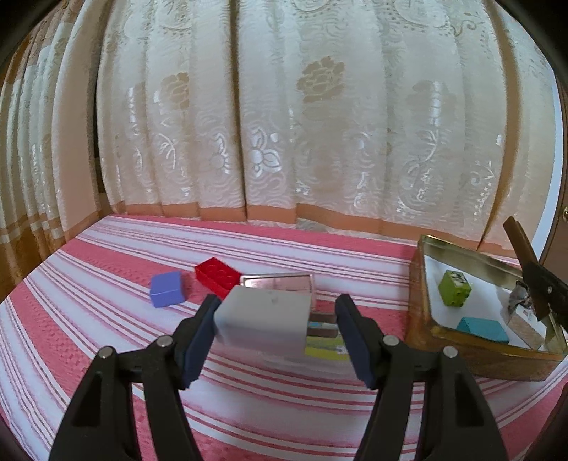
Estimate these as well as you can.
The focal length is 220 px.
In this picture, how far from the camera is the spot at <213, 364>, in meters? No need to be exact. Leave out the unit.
0.16
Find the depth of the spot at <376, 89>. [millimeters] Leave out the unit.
240
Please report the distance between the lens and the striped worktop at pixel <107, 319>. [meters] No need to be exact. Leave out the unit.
0.18
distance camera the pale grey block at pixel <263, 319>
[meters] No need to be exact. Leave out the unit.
0.10
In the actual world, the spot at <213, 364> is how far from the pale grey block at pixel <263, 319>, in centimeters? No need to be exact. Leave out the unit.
11
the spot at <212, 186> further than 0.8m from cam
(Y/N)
N
